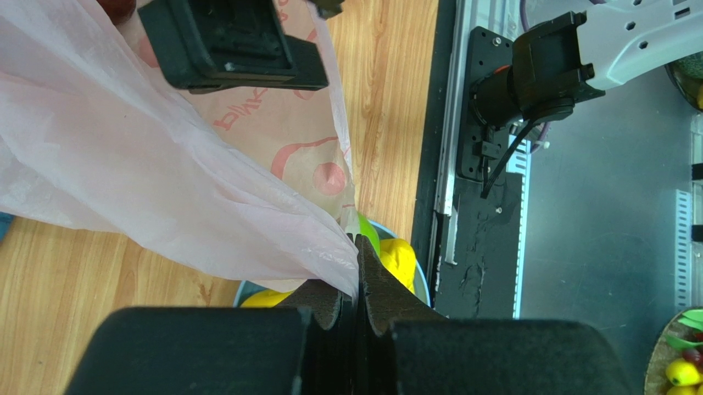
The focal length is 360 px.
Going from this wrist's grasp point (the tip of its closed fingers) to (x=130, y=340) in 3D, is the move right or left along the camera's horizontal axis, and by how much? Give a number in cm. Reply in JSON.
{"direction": "left", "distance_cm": 1.9}

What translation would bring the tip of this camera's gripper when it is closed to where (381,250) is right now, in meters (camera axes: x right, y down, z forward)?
(0.023, 0.026, 0.174)

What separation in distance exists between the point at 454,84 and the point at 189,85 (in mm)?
393

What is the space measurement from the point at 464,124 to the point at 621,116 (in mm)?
319

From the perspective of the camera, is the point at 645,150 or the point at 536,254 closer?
the point at 536,254

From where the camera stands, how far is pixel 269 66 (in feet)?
0.400

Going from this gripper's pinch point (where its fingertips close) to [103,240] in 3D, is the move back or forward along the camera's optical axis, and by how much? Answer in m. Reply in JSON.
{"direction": "forward", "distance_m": 0.143}

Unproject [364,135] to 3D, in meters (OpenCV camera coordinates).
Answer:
(0.009, -0.072, 0.392)

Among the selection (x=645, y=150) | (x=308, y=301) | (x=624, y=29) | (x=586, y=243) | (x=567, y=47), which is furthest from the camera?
(x=645, y=150)

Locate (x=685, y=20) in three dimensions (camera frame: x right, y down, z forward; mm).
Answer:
(235, -129, 253)

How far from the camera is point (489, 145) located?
0.434 m

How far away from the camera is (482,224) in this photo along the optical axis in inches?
17.23

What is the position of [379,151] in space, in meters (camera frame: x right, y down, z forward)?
(0.025, -0.055, 0.396)

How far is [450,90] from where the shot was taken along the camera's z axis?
440 millimetres

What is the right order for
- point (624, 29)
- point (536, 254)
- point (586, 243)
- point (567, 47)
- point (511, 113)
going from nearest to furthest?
point (624, 29) → point (567, 47) → point (511, 113) → point (536, 254) → point (586, 243)

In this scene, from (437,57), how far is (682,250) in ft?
1.773

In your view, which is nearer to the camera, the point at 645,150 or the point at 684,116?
the point at 645,150

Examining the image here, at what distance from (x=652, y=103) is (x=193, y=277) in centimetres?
74.1

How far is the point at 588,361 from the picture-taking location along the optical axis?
1.20 inches

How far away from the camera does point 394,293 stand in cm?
8.7

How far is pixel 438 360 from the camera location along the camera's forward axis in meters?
0.030

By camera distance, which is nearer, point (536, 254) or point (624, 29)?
point (624, 29)

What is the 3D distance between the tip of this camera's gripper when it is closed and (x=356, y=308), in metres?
0.067

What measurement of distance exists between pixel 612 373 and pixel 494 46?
50.7 centimetres

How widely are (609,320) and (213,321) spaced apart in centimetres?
63.2

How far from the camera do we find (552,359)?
0.100ft

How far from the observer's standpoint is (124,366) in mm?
30
